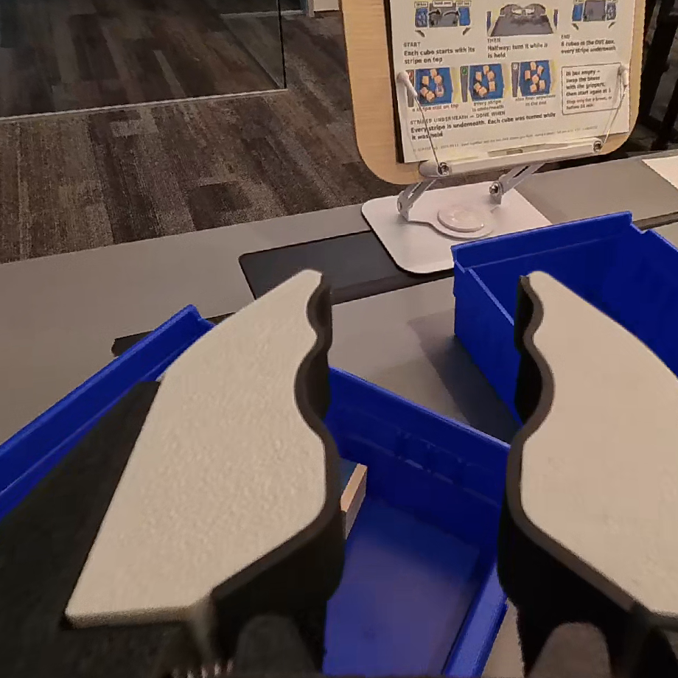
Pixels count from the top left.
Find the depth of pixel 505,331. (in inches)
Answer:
18.5 in
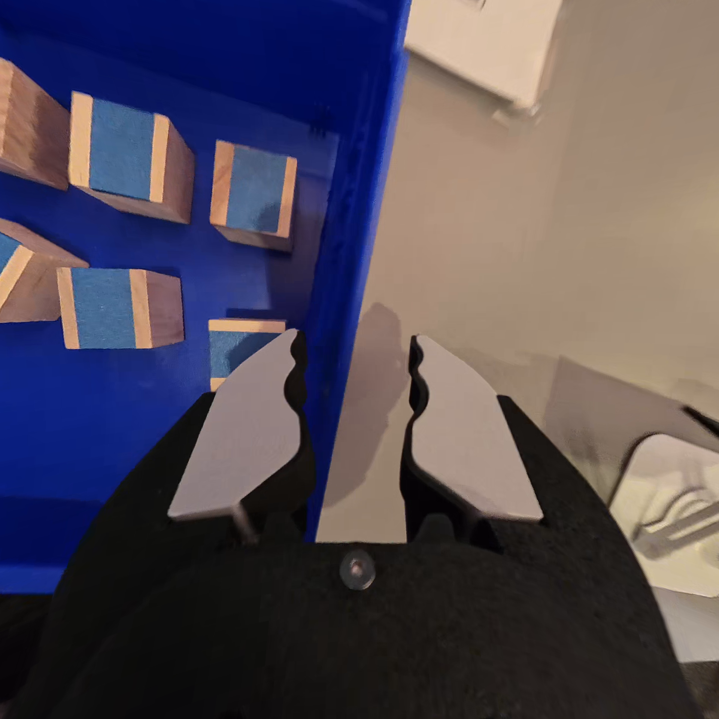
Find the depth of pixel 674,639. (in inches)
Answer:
14.7 in
